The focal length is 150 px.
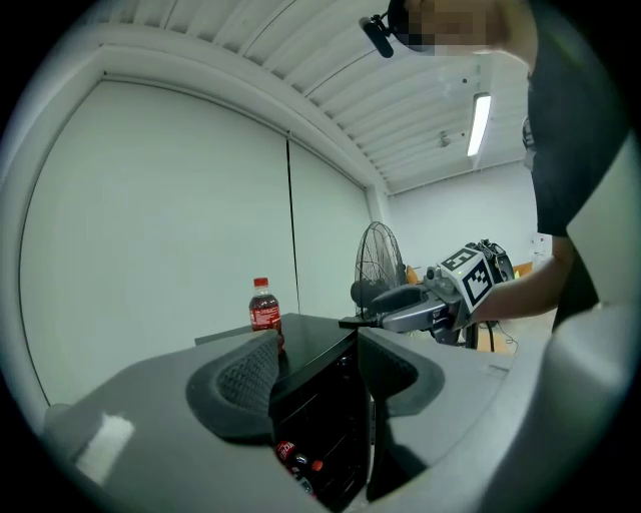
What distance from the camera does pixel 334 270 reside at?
1516mm

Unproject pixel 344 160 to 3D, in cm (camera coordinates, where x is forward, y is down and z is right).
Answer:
(180.0, -125.9, 30.8)

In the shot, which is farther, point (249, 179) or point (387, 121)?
point (387, 121)

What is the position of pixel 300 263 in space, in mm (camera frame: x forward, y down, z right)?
(1200, 58, -158)

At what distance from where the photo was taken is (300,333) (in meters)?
0.375

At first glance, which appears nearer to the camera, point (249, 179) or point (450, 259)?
point (450, 259)

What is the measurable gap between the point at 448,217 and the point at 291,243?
3.397m

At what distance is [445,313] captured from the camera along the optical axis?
177 mm

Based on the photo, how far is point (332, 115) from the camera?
136.5 centimetres

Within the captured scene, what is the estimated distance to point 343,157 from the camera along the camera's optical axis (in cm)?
174.2

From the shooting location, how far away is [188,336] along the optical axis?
548mm

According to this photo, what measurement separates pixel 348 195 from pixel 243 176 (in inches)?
57.65

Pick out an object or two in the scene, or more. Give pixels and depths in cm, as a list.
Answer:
- bottle [263,309]: 26.4 cm

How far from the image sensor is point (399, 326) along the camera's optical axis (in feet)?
0.623

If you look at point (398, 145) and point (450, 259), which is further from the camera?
point (398, 145)

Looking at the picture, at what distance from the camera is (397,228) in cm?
319.6

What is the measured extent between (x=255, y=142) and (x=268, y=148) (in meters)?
0.124

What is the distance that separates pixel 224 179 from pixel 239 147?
0.318 metres
